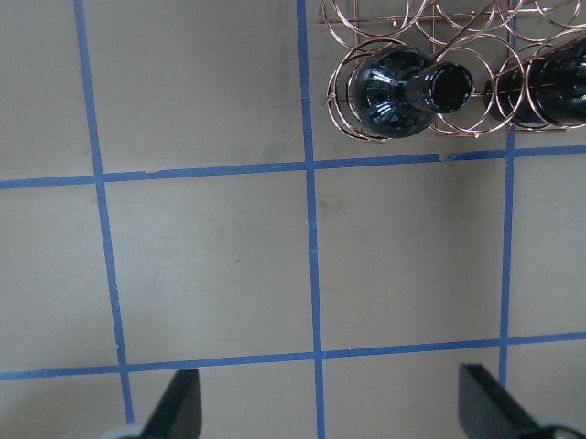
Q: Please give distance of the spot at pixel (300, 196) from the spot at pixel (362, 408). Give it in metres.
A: 0.290 metres
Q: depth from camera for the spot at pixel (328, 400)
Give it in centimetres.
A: 55.2 centimetres
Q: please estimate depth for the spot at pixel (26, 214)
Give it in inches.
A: 19.7 inches
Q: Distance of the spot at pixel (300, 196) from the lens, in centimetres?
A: 50.5 centimetres
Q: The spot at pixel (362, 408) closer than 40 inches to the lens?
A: yes
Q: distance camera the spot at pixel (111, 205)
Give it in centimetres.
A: 50.1 centimetres
